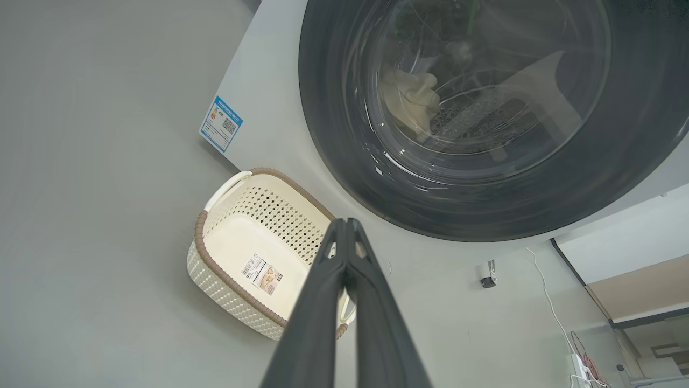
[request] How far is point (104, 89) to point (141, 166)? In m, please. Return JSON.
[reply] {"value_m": 0.196}
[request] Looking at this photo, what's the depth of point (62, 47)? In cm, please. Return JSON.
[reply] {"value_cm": 50.3}
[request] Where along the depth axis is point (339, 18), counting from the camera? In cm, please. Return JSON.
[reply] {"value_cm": 34.3}
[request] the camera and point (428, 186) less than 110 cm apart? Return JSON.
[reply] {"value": true}
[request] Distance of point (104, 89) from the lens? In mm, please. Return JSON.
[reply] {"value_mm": 522}
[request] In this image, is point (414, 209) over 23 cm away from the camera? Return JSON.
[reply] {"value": true}
